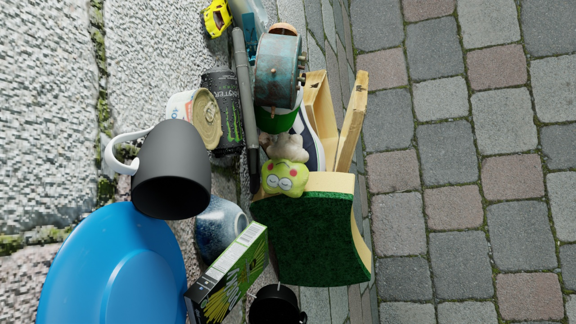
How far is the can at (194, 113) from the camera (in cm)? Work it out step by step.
Edges: (207, 89), (207, 150)
Physical span ~ 8.4 cm
Span in pixels = 150 - 89 = 61 px
Focal length ~ 410 px
Distance = focal length * physical span / span in pixels = 410 * 8.4 / 61 = 56.5 cm
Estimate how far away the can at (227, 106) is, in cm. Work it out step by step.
Edges: (216, 67), (231, 154)
Physical span ~ 13.8 cm
Span in pixels = sqrt((231 - 216)**2 + (154 - 67)**2) = 88 px
Distance = focal length * physical span / span in pixels = 410 * 13.8 / 88 = 64.3 cm
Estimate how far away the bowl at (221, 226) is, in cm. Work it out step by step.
Edges: (241, 208), (198, 253)
Physical span ~ 9.2 cm
Span in pixels = sqrt((241 - 198)**2 + (253 - 208)**2) = 62 px
Distance = focal length * physical span / span in pixels = 410 * 9.2 / 62 = 60.8 cm
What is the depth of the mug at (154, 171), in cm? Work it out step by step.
Edges: (105, 160), (210, 160)
Physical span ~ 11.7 cm
Span in pixels = 210 - 105 = 105 px
Distance = focal length * physical span / span in pixels = 410 * 11.7 / 105 = 45.7 cm
